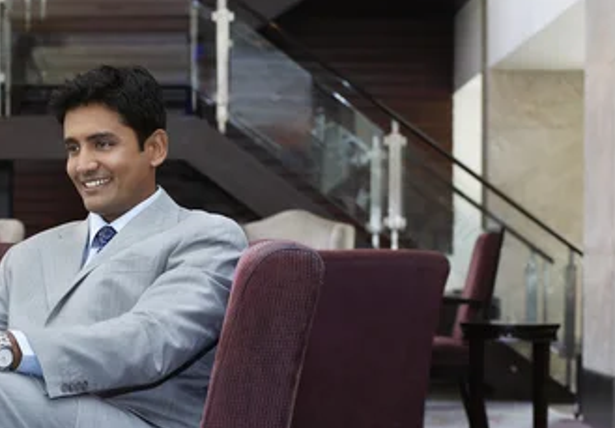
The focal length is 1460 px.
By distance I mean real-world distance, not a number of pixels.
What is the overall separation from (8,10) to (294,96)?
2155 millimetres

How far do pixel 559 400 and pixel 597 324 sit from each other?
5.49 feet

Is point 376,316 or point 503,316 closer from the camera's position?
point 376,316

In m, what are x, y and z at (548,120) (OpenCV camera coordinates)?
(1.82, -0.71, 11.25)

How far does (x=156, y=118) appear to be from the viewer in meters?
2.81

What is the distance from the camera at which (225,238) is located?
8.80 ft

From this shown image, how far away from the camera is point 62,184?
13060 millimetres

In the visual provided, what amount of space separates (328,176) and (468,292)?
209cm

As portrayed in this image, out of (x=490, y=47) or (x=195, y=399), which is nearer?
(x=195, y=399)

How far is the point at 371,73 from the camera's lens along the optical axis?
13.3 meters

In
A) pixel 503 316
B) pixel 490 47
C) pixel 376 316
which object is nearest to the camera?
pixel 376 316

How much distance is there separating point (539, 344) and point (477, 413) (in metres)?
0.39

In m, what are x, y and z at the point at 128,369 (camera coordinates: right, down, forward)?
(-0.30, 0.26, 2.42)

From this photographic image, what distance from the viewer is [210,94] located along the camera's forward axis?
10.2m

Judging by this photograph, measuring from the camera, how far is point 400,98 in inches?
524

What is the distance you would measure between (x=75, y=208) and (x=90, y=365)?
10682mm

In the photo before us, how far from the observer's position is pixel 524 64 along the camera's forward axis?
1108 centimetres

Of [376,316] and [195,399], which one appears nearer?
[195,399]

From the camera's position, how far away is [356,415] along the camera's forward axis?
5.21m

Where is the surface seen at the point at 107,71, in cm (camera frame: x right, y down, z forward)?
(-37, -27, 274)

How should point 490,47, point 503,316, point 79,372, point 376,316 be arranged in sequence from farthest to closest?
point 490,47 → point 503,316 → point 376,316 → point 79,372

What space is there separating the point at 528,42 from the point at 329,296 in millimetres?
5245

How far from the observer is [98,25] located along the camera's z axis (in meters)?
10.5
